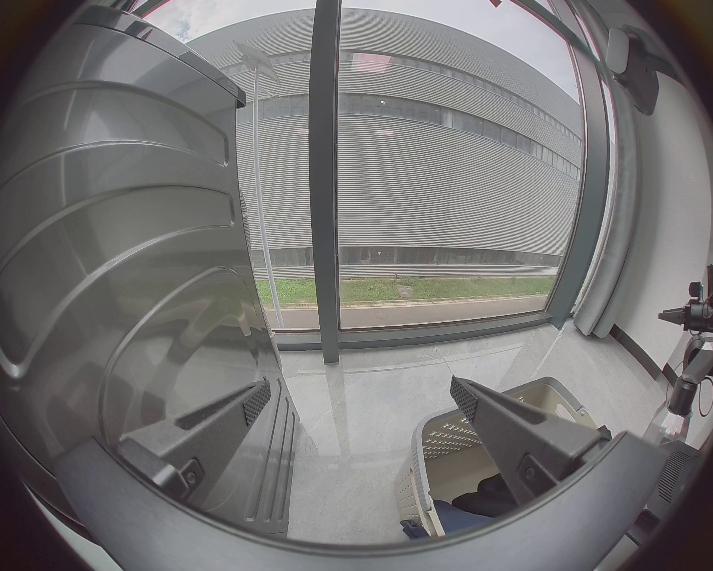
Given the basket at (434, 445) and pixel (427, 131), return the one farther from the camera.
Pixel (427, 131)
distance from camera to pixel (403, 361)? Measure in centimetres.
Approximately 79.8 centimetres
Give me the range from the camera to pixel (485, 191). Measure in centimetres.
Approximately 66.3 centimetres
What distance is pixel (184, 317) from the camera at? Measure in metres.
Approximately 0.149 metres
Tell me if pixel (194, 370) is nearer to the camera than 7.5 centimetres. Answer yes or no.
No
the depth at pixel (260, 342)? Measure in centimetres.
Approximately 32.7 centimetres
